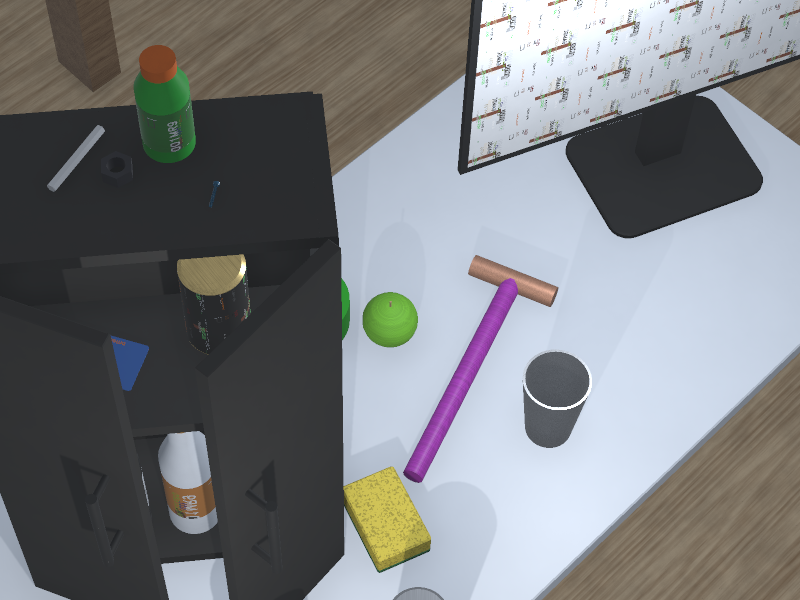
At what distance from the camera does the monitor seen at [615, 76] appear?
2.12 m
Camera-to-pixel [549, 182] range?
2.33 m
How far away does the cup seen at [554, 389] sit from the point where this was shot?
2.12 m
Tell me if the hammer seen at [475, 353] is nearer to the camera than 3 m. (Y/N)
Y
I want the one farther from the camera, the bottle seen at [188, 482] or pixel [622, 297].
pixel [622, 297]
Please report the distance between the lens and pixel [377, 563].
2.02 m
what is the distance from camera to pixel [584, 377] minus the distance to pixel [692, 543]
-1.01 m
